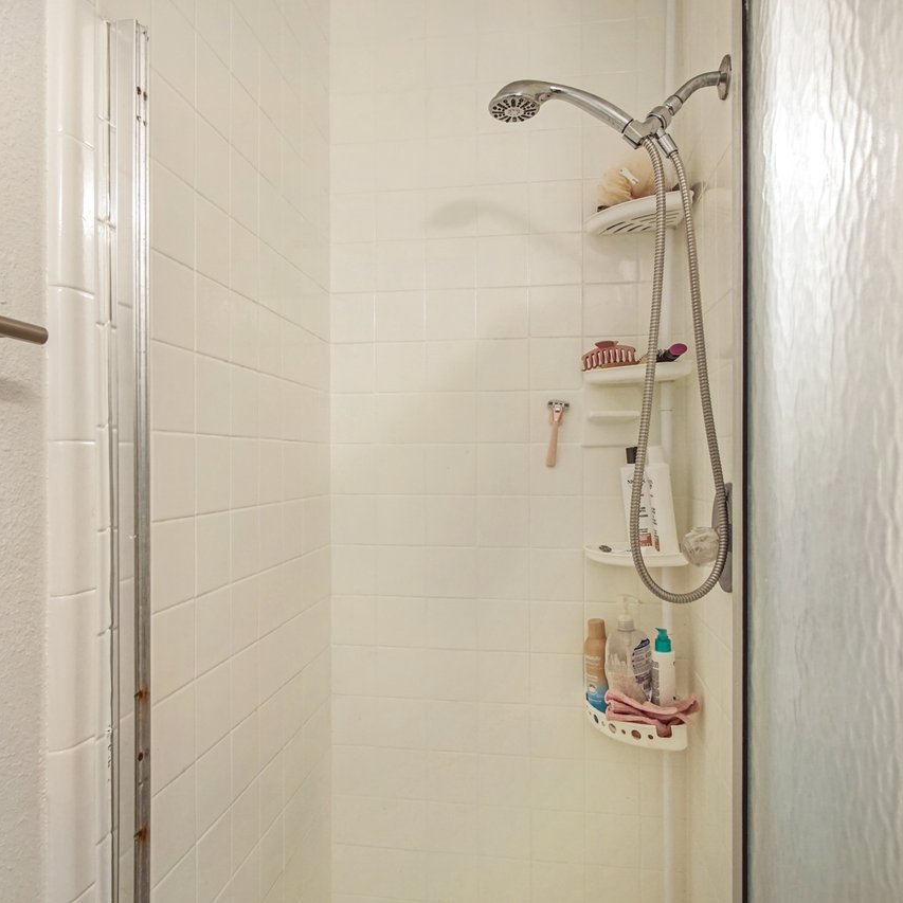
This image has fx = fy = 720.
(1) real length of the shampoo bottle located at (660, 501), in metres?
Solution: Maybe 0.23 meters.
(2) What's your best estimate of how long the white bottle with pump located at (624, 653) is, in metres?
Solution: Around 0.22 meters, longest side.
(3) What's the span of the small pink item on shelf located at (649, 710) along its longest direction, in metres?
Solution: close to 0.19 meters
